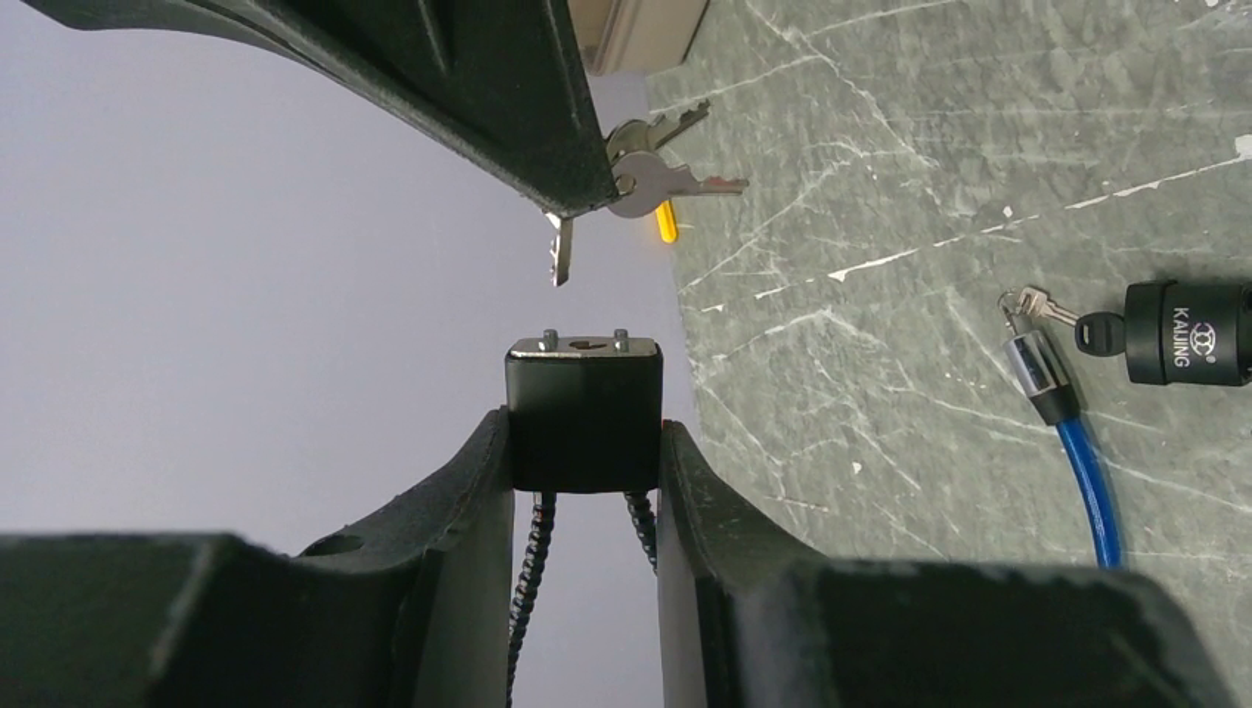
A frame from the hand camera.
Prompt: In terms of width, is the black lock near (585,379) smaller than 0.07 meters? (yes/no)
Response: yes

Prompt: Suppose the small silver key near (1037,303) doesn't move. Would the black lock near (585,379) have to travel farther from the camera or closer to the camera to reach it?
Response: farther

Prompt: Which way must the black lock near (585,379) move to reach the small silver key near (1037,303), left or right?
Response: right

